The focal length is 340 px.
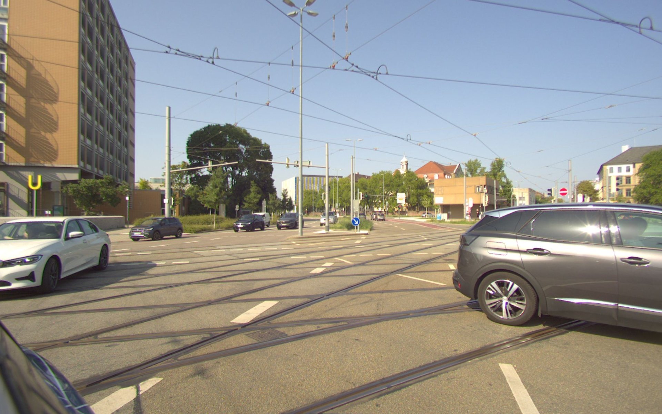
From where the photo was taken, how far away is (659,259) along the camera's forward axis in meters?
3.52

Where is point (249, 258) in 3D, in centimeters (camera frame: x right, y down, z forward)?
(-234, 157, 1061)

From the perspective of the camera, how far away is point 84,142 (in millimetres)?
48518

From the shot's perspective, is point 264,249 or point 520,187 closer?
point 520,187

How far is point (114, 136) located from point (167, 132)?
44314mm

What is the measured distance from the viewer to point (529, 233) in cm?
431

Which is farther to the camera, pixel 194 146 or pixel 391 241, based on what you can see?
pixel 194 146

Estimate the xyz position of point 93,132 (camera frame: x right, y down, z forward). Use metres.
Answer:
(-35.18, -10.83, 52.15)

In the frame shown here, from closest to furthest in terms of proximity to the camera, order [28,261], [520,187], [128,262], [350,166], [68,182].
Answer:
1. [520,187]
2. [28,261]
3. [128,262]
4. [350,166]
5. [68,182]

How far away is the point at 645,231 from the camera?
3707 millimetres

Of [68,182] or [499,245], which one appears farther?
[68,182]

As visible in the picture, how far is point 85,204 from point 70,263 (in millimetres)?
43764

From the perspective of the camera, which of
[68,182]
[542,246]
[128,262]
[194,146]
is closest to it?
[542,246]

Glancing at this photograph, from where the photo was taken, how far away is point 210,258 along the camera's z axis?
419 inches

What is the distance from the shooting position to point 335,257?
417 inches

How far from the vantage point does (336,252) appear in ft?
40.3

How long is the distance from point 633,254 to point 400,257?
6891 millimetres

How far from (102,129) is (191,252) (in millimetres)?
57652

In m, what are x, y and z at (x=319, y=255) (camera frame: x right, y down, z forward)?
(-0.21, 1.58, 11.27)

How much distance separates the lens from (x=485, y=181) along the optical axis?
59830mm

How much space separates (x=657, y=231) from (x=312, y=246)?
11.8 metres

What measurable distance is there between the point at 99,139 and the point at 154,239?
141 ft

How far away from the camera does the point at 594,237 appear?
3.88 metres
